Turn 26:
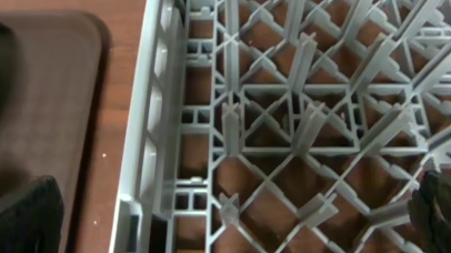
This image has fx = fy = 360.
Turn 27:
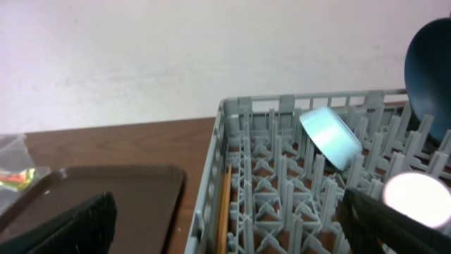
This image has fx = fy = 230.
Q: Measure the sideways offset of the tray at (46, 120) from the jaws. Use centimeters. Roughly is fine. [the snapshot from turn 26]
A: Approximately 16 centimeters to the left.
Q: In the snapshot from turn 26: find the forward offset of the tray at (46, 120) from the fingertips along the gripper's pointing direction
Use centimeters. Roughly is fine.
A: Roughly 19 centimeters.
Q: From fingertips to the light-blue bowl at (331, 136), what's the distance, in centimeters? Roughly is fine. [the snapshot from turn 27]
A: approx 31 centimeters
